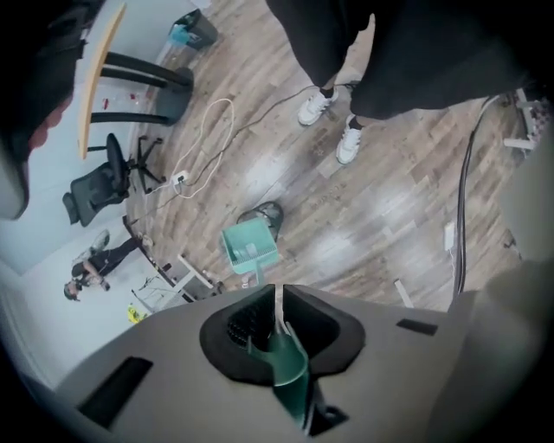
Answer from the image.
**At which pixel can you see the wood floor, and how far away, in centimetres?**
260,177, 81 centimetres

**Give me the depth of pixel 349,214. Round it.**
Roughly 76 centimetres

**I need the depth offset of pixel 169,215 relative to pixel 338,231, please. Round it.**
Roughly 37 centimetres

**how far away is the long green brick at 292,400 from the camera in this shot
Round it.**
Not in frame

